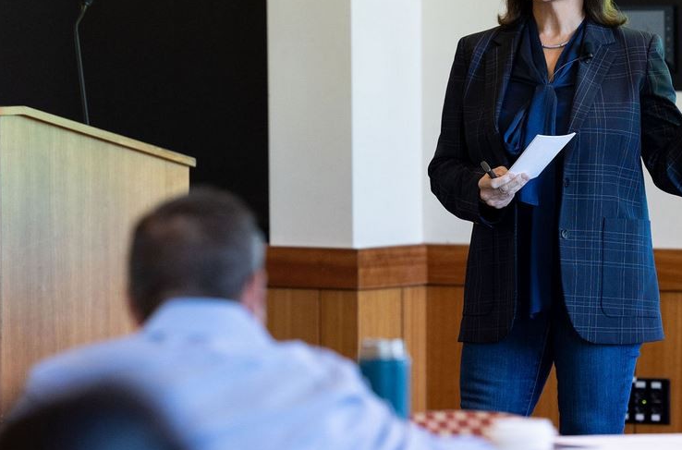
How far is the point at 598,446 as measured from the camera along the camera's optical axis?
4.08 meters

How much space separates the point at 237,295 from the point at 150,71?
8083 millimetres

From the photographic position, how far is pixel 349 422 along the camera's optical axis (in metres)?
2.56

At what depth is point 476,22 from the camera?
9.99 m

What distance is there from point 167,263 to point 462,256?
24.0ft

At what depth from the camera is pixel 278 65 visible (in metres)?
9.80

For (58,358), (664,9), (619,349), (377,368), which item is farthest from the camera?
(664,9)

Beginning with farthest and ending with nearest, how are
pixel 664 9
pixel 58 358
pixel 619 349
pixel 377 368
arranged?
pixel 664 9, pixel 619 349, pixel 377 368, pixel 58 358

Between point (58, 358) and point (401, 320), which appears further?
point (401, 320)

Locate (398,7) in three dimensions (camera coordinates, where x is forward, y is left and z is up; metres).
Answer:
(9.91, -0.22, 0.83)

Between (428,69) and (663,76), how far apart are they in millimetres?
3983

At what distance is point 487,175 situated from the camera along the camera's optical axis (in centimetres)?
584

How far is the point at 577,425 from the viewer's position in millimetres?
5885

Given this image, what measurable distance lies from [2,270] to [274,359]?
3.84 m

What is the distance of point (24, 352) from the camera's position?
6.46m

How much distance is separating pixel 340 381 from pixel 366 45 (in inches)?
280

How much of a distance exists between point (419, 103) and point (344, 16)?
2.22 feet

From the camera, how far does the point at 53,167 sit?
6738mm

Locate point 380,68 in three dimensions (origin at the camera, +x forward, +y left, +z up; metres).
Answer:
(9.78, -0.15, 0.59)

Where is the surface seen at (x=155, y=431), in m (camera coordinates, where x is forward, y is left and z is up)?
(1.58, 0.11, -0.13)

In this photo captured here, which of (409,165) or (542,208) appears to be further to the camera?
(409,165)

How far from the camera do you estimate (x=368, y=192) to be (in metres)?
9.73

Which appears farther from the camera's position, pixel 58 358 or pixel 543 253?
pixel 543 253
